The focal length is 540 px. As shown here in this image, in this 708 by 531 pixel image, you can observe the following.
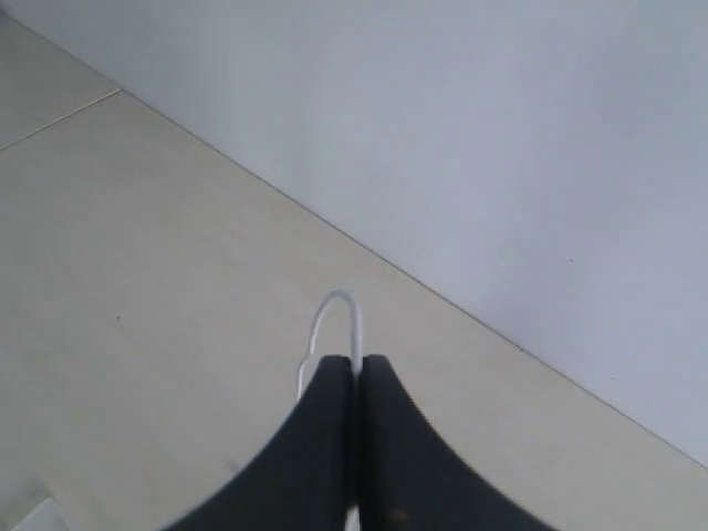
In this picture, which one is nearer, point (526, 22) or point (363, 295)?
point (526, 22)

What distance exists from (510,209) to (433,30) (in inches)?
7.03

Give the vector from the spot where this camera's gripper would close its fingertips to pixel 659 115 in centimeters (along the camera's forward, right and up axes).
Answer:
(25.8, 21.2, 12.0)

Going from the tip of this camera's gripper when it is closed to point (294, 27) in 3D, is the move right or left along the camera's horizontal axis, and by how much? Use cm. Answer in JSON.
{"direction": "left", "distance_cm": 5.9}

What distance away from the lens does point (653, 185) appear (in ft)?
1.350

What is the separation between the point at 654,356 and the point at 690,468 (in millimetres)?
150

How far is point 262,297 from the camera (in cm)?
67.1

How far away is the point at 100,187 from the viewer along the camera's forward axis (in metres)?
0.775

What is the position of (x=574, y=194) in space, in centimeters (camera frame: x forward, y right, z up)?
(46.1, 18.7, 4.2)

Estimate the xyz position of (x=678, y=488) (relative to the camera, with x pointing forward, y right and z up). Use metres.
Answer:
(0.550, 0.327, -0.245)

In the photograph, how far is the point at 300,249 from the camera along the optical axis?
0.721 m

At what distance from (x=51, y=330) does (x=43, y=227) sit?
166 mm

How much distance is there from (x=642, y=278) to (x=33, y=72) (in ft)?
3.195

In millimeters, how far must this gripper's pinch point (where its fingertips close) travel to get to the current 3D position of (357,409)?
18

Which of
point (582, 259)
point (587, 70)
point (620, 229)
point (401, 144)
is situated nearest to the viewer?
point (587, 70)

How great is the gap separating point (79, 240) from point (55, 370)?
185 mm

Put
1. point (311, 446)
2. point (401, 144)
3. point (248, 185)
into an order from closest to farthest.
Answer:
point (311, 446) → point (401, 144) → point (248, 185)

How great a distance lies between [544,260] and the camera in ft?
1.739

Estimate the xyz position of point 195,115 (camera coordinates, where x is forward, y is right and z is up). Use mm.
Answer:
(818, -235, 192)

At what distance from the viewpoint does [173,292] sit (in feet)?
2.196

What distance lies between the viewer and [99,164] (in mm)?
806

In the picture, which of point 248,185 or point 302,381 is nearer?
point 302,381

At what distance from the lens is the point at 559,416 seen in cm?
59.2

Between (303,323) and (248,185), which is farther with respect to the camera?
(248,185)

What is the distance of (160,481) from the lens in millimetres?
531

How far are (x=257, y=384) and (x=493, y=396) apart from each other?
26.0cm

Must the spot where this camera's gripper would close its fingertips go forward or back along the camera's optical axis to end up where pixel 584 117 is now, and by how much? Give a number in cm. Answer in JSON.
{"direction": "forward", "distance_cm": 29.5}
